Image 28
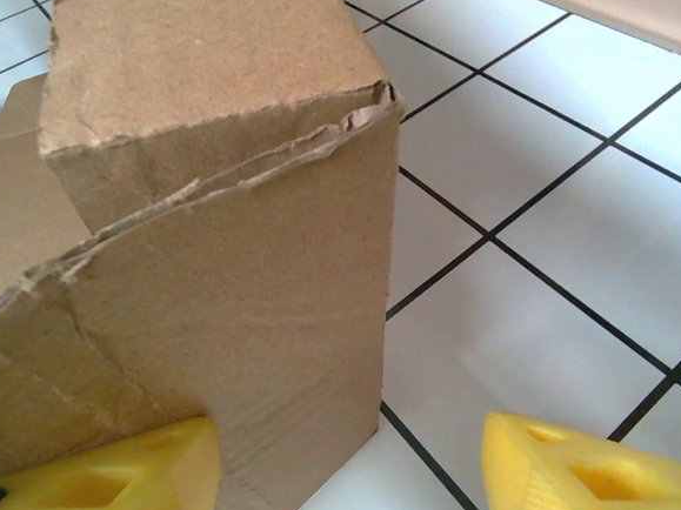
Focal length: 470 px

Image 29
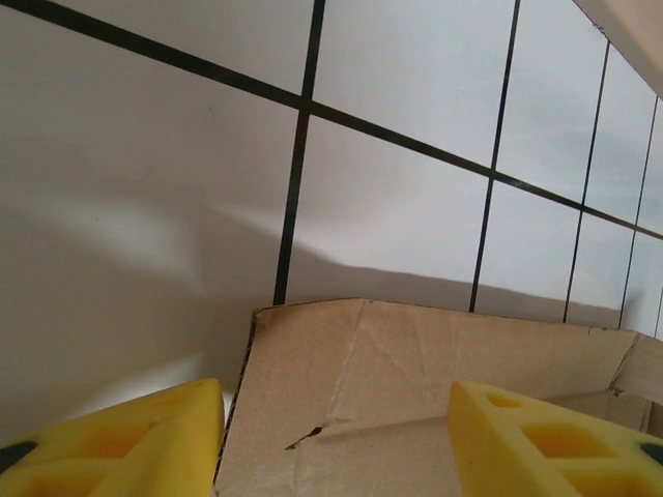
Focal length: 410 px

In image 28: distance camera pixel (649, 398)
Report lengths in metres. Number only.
0.185
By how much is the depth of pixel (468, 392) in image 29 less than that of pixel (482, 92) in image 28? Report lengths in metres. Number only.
0.226
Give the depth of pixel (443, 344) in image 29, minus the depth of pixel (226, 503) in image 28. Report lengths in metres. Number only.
0.041
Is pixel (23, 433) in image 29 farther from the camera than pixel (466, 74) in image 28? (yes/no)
no
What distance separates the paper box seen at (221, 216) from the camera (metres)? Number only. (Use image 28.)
0.065
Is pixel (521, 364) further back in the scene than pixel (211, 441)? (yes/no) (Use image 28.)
yes
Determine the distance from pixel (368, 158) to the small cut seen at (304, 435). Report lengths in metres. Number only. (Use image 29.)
0.092
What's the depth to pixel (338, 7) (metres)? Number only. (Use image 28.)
0.082
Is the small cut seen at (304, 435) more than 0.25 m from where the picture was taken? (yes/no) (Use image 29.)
no
